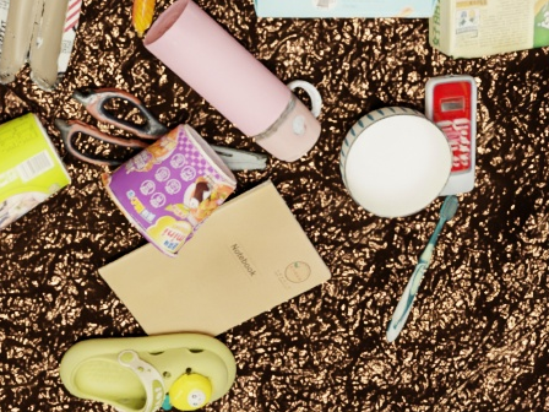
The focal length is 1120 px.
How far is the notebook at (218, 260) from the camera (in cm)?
120.2
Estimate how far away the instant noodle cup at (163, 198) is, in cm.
112.2
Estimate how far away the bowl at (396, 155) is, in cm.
118.8
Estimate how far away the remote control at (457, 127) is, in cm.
121.9
